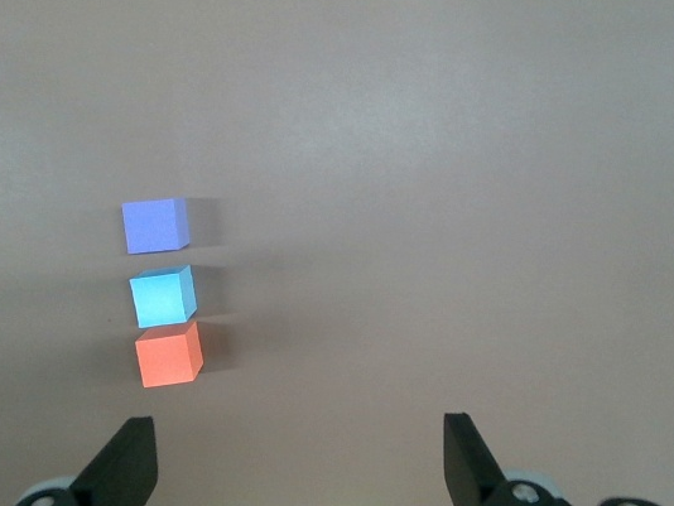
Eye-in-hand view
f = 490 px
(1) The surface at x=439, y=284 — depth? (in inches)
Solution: 26.3 inches
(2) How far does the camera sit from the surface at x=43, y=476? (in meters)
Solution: 0.671 meters
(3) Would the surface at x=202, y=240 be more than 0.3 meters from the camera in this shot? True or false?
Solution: True
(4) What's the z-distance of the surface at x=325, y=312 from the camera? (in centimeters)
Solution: 66.3 centimeters
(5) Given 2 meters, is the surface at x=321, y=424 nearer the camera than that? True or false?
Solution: True
